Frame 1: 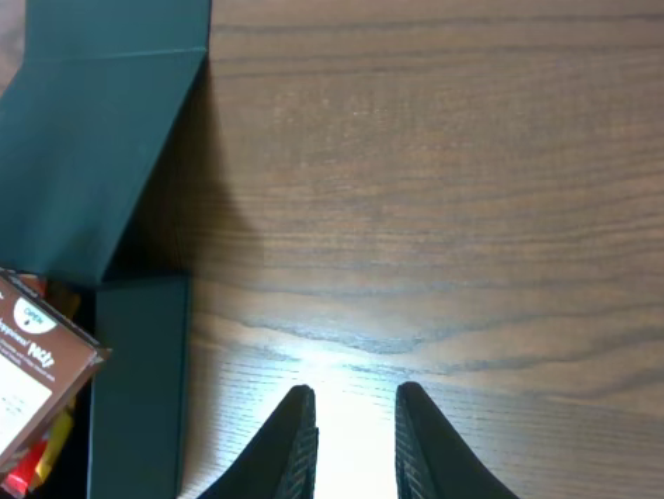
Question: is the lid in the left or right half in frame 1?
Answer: left

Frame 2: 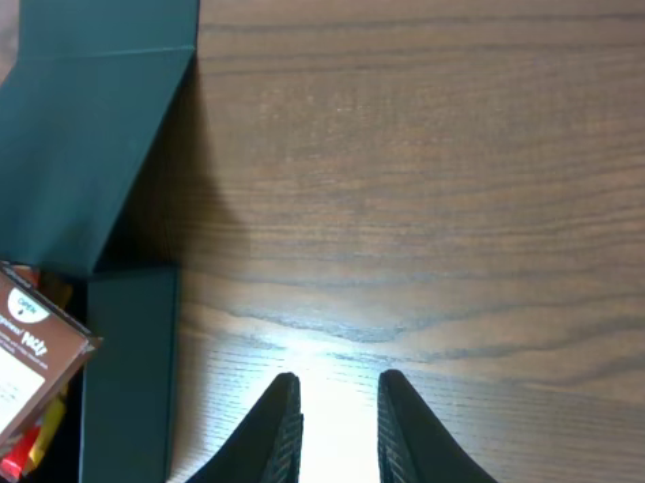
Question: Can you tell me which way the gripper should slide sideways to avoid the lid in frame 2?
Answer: right

